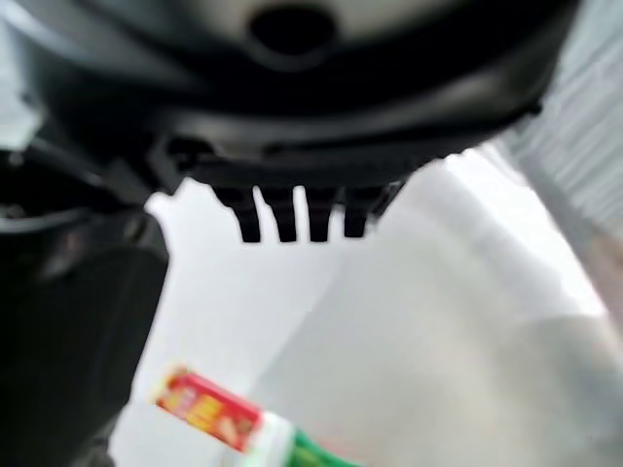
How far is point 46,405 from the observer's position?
51 millimetres

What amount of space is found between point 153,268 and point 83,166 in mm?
27

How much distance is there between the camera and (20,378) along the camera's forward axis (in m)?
0.047

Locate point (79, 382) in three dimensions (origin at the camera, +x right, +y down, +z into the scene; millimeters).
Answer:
(-44, 27, 56)

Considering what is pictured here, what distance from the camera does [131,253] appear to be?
0.064m

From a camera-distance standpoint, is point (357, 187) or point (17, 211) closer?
point (17, 211)

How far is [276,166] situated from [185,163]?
39 millimetres

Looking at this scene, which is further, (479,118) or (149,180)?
(149,180)

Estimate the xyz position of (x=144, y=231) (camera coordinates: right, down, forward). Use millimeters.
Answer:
(-38, -3, 68)

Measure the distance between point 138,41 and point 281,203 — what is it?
68 millimetres

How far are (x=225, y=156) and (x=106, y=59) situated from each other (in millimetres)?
24

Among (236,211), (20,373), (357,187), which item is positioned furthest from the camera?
(236,211)

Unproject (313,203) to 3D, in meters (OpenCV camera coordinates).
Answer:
(0.001, -0.014, 0.103)

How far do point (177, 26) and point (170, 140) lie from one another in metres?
0.025

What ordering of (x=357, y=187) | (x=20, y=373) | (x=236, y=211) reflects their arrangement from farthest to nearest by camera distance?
(x=236, y=211), (x=357, y=187), (x=20, y=373)

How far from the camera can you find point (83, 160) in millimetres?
61

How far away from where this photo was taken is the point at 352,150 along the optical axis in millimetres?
61

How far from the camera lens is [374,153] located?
63 millimetres

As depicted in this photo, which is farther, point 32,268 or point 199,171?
point 199,171

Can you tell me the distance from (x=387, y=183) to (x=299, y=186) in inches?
0.98

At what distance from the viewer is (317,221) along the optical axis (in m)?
0.116

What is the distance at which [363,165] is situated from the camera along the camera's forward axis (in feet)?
0.227

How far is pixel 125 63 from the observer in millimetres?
46
